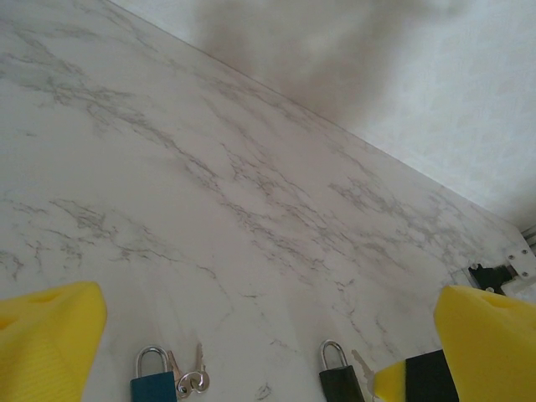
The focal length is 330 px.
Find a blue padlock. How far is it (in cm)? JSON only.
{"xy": [155, 387], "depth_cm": 18.9}
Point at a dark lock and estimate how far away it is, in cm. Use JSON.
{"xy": [339, 383], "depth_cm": 25.0}
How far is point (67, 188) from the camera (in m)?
0.247
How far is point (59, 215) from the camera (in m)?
0.231
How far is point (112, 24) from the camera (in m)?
0.410
